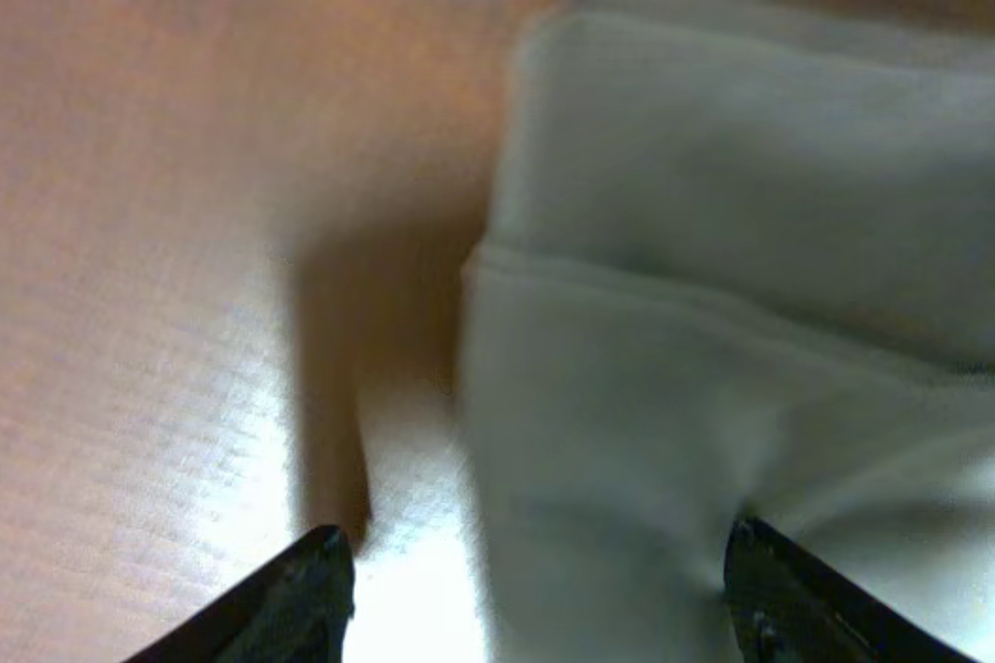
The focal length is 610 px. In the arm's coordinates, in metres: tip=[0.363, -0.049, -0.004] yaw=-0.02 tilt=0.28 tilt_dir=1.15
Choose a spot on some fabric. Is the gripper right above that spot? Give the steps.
Fabric: pixel (801, 311)
Spot straight below the gripper: (530, 537)
Offset right in the image ≈ 0.042 m
Offset up in the image ≈ 0.038 m
Image right, in the arm's axes = (cos(yaw), sin(yaw)) = (cos(-0.02), sin(-0.02)) = (1.000, -0.020)
Image up, in the arm's axes = (-sin(yaw), cos(yaw)) = (0.020, 1.000)
Move = offset right × image right + offset up × image up = 0.042 × (1.000, -0.020) + 0.038 × (0.020, 1.000) = (0.043, 0.037) m
New position = tip + move = (0.363, -0.049) + (0.043, 0.037) = (0.406, -0.012) m
Distance to move = √(0.043² + 0.037²) = 0.057 m
Lined up (within 0.02 m)? 0.057 ≥ 0.02, so no
